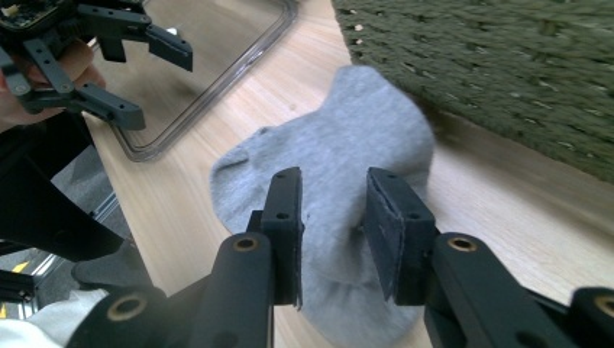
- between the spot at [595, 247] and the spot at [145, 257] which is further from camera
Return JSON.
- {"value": "spot at [145, 257]"}
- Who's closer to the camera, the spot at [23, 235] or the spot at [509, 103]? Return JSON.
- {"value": "spot at [509, 103]"}
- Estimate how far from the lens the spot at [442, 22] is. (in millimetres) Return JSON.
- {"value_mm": 136}
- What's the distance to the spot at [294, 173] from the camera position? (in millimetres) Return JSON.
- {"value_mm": 99}
